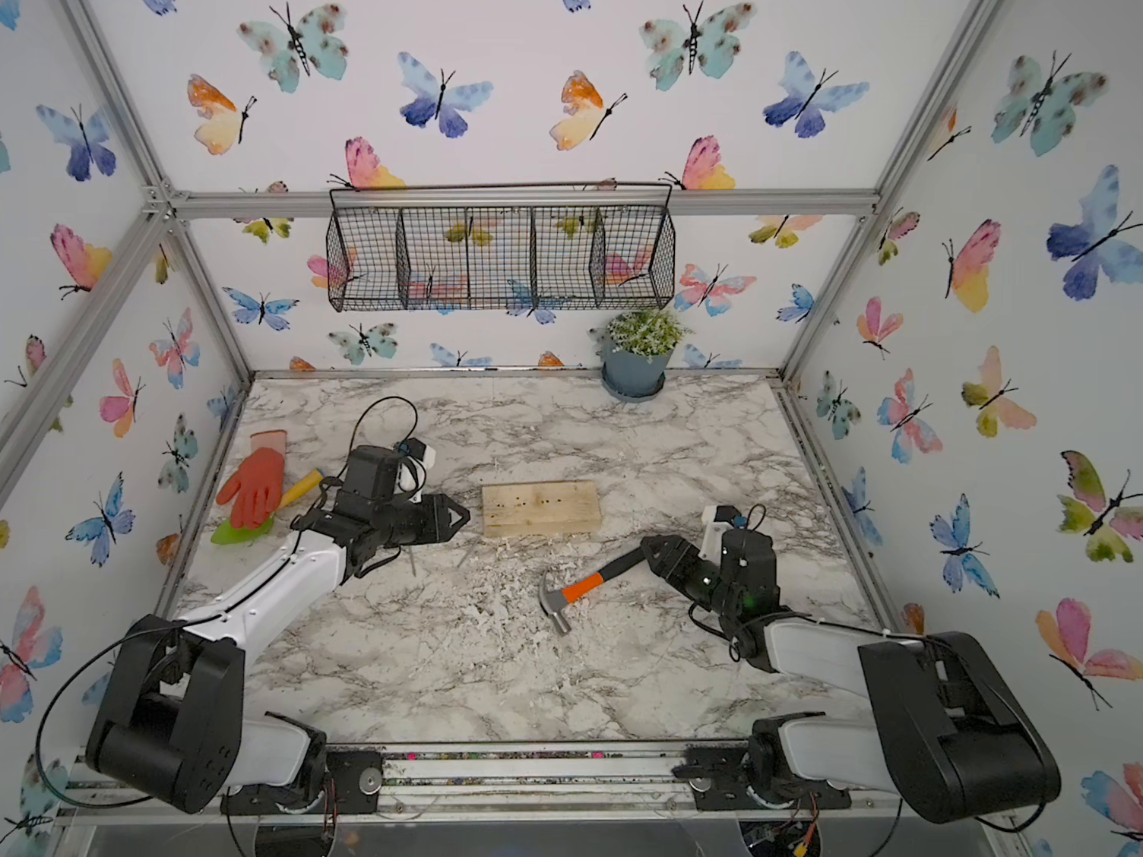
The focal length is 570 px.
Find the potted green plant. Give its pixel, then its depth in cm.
(641, 343), 109.1 cm
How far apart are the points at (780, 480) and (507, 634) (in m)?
0.586
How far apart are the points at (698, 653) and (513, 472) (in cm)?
42.8
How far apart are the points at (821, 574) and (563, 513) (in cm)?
43.4
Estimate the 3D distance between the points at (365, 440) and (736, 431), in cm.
73.4
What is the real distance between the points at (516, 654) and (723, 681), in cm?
30.6
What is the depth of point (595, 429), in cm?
114.6
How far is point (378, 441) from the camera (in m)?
1.122
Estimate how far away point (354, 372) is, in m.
1.279
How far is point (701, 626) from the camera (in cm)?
77.7
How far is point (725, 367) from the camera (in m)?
1.278
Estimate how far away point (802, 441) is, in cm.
114.5
